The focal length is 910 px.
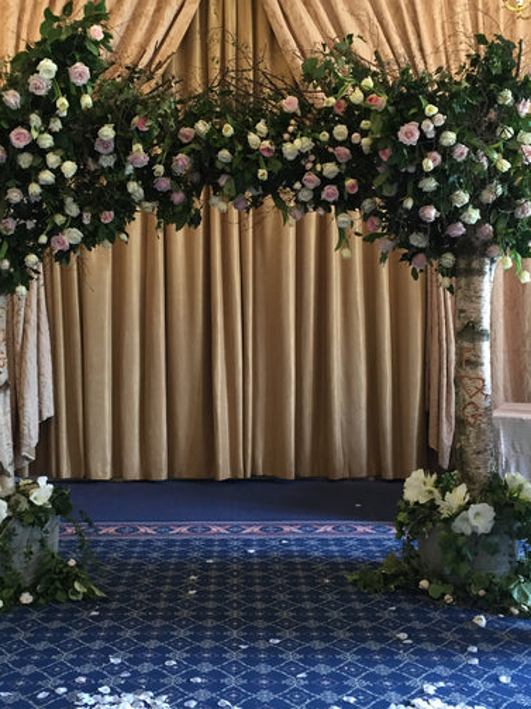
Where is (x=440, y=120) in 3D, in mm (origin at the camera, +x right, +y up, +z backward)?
(781, 1048, -4110)

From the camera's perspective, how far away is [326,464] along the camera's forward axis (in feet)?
25.0

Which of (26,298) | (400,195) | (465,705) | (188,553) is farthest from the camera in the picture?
(26,298)

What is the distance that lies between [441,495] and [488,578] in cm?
45

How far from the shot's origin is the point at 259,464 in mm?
7524

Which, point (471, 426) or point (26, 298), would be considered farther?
point (26, 298)

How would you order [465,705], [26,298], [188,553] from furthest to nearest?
[26,298], [188,553], [465,705]

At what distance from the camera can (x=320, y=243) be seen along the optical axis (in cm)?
752

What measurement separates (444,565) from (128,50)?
4.73 metres

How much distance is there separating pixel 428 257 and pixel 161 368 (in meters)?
3.29

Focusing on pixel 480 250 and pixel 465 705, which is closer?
pixel 465 705

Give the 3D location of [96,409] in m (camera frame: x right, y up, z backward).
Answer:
(-1.38, -0.45, -7.38)

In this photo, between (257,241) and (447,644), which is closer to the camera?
(447,644)

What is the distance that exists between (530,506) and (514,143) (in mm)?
1738

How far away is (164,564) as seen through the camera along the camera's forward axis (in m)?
5.18

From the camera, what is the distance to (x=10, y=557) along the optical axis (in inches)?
177

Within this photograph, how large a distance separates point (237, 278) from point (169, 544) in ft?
8.39

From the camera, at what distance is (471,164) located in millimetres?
4258

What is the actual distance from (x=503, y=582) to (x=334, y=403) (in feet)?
10.0

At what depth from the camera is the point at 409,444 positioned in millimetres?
7454

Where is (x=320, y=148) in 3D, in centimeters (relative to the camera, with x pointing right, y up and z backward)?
(27, 102, -452)

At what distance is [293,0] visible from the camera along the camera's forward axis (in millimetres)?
7176

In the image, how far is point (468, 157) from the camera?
13.9ft
